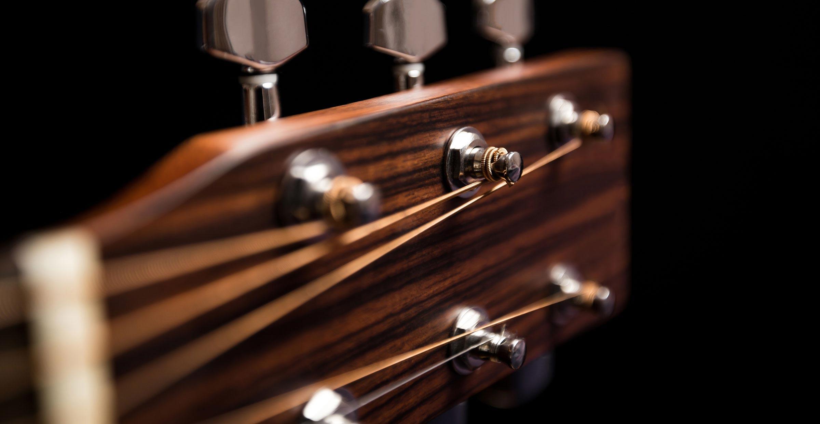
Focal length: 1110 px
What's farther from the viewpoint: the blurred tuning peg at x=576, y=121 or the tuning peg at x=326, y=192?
The blurred tuning peg
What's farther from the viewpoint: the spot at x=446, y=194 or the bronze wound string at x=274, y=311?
The spot at x=446, y=194
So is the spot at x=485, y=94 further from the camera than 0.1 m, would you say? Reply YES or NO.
YES
